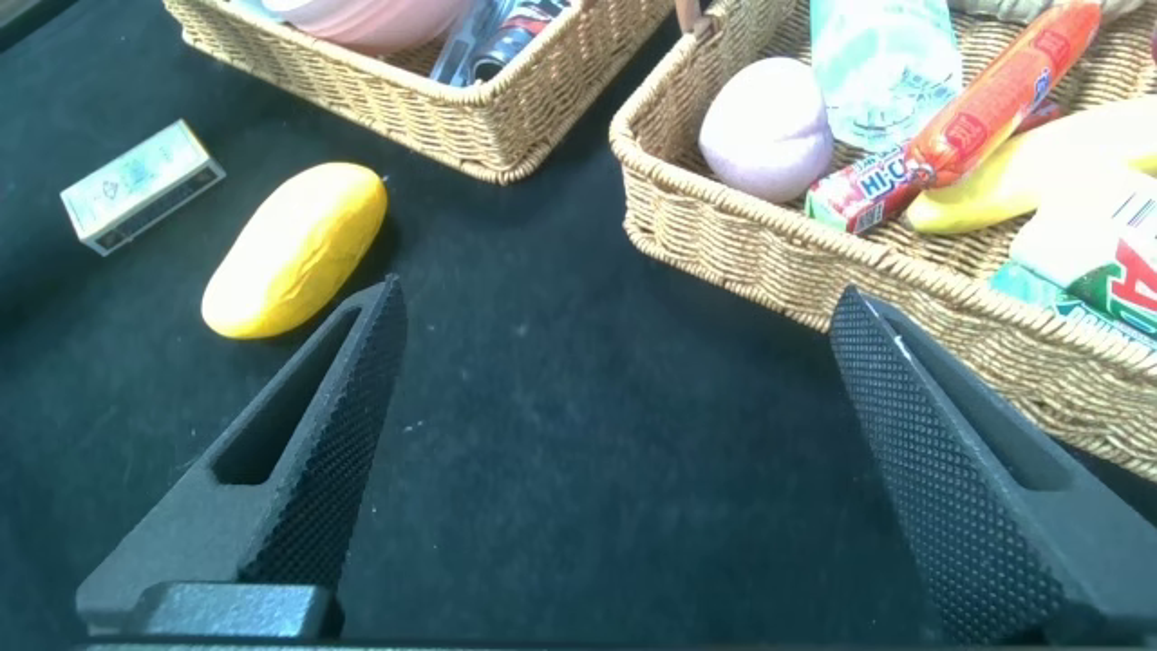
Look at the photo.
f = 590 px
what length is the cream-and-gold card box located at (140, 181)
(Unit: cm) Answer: 9.8
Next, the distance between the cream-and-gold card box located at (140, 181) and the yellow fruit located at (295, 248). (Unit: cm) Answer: 18.0
